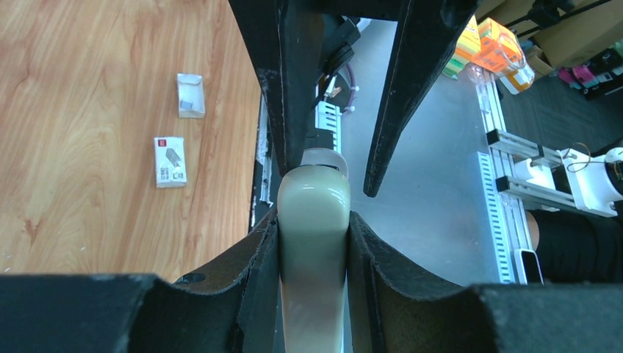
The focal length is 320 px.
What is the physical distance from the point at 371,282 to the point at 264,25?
0.269 feet

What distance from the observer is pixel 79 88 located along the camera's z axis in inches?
13.58

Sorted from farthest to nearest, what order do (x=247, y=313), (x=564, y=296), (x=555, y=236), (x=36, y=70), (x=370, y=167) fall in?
(x=555, y=236)
(x=36, y=70)
(x=370, y=167)
(x=247, y=313)
(x=564, y=296)

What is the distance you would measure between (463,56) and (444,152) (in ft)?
0.769

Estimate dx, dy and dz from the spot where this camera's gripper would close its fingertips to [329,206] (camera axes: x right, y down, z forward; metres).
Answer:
(0.006, -0.008, -0.034)

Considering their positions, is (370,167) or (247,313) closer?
(247,313)

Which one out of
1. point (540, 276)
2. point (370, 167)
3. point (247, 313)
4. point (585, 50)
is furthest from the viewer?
point (585, 50)

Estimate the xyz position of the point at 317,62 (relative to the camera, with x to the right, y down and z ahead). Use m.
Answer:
(0.000, -0.051, 0.140)

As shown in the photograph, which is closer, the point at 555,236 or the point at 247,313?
the point at 247,313

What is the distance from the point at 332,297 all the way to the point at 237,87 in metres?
0.375

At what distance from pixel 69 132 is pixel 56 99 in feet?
0.129

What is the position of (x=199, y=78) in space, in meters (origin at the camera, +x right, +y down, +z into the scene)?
(-0.148, -0.127, 0.398)

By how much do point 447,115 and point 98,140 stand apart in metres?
0.596

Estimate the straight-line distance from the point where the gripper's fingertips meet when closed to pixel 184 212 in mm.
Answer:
256

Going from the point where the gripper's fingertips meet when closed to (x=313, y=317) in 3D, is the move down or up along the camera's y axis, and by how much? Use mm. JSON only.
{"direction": "down", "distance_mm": 41}

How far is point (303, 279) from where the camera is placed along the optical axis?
0.126m

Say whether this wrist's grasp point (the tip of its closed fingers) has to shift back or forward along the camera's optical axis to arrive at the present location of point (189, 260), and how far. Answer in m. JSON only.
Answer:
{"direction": "forward", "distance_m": 0.194}

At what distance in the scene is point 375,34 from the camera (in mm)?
620

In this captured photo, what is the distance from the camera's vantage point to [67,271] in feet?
0.959

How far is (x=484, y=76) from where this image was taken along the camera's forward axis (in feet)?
2.543

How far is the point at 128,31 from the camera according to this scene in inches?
15.38

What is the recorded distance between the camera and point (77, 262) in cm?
29.8

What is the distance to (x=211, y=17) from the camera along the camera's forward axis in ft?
1.496

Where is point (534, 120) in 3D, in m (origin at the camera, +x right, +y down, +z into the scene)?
(1.814, -0.487, 2.627)

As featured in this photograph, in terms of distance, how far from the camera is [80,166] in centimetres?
32.3

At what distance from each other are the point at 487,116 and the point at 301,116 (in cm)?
72.4

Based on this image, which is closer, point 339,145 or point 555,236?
point 339,145
